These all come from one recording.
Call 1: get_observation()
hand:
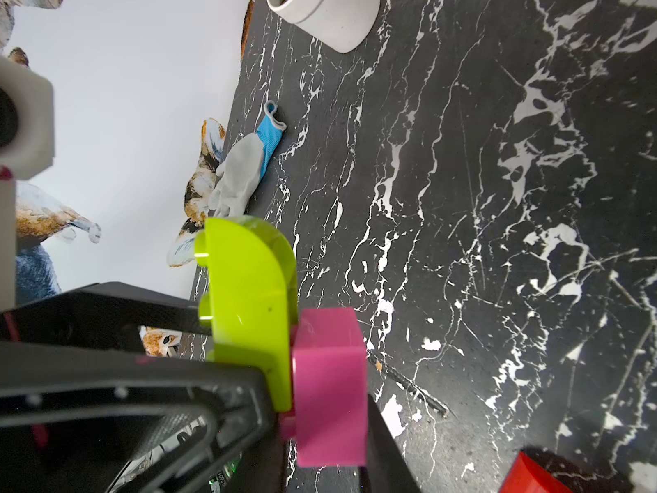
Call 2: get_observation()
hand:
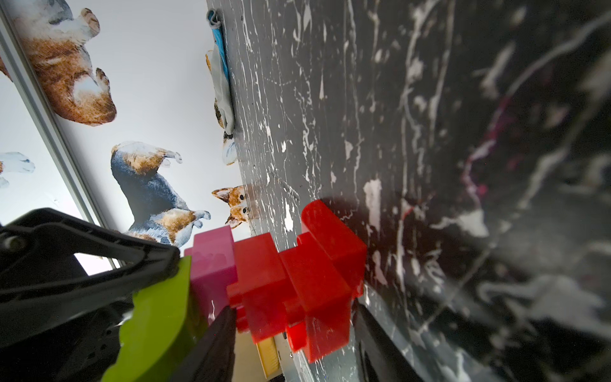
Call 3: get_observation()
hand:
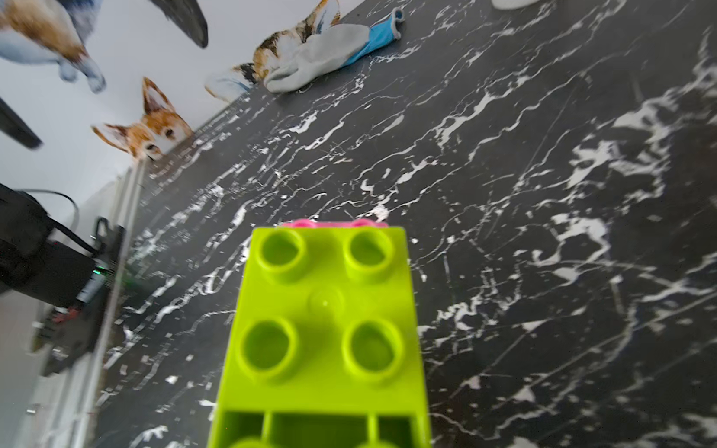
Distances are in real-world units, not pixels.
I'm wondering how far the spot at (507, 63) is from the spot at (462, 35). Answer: That's roughly 3.3 in.
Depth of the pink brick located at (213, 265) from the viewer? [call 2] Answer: About 3.8 in.
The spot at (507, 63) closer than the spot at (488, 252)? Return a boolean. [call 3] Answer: false
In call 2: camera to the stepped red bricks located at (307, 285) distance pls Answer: Estimated at 3.4 in.
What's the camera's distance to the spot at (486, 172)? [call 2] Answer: Maybe 1.9 in.
